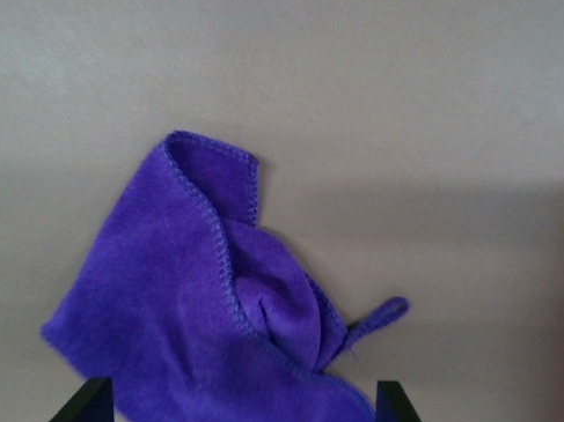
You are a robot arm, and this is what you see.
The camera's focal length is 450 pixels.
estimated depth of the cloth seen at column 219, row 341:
21.6 centimetres
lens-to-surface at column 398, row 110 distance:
22.2 centimetres
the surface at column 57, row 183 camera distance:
23.3 centimetres
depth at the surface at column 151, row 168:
21.8 centimetres
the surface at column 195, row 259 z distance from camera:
21.9 centimetres
